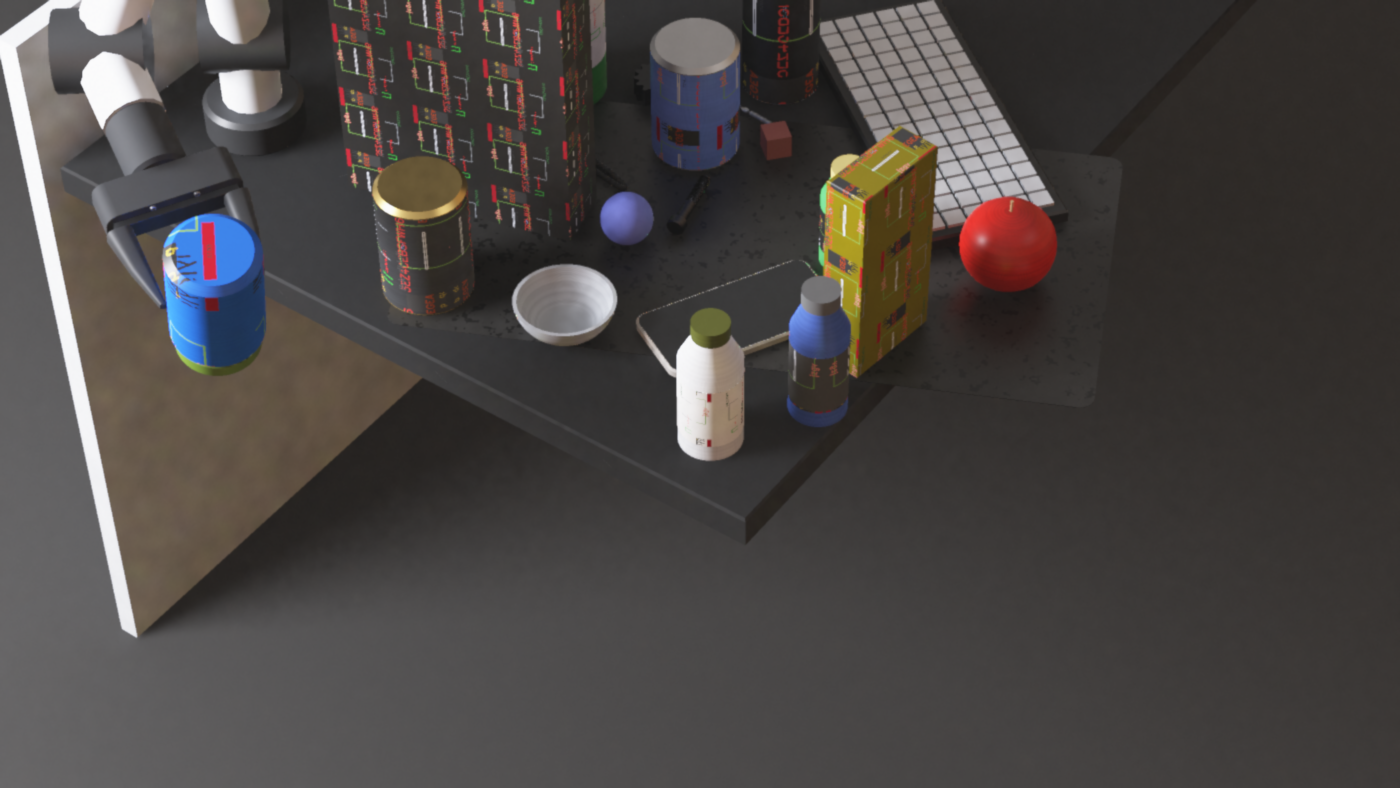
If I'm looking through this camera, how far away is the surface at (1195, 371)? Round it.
3.2 m.
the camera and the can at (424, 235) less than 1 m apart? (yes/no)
No.
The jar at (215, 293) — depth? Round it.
2.1 m.
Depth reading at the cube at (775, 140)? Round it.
2.5 m.
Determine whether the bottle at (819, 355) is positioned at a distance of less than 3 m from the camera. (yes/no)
Yes.
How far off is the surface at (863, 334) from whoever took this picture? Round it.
2.3 m.
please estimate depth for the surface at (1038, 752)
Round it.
2.9 m.
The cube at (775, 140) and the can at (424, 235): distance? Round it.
0.3 m.
